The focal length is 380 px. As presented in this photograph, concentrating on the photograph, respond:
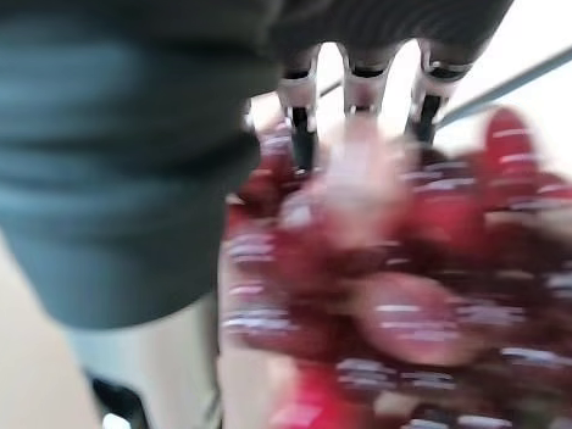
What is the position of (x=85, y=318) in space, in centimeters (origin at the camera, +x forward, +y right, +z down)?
(6.4, -3.3, 1.7)

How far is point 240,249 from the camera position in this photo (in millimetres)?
141

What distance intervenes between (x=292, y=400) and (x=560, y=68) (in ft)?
0.715

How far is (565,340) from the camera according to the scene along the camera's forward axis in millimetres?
105

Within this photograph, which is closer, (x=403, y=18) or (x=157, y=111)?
(x=157, y=111)

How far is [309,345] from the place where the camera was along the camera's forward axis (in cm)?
12.8

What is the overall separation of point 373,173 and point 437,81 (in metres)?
0.033

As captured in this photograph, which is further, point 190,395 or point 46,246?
point 190,395

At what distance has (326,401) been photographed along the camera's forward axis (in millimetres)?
123

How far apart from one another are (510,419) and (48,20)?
0.470 feet

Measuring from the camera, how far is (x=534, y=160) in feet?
0.405

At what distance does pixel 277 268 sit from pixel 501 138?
0.088 metres

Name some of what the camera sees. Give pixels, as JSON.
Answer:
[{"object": "grapes", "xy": [449, 295]}]

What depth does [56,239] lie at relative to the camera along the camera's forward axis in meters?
0.055

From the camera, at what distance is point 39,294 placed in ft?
0.209

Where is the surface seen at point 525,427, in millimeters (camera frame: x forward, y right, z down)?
(110, 74, 66)

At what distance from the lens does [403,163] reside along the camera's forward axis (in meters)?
0.128
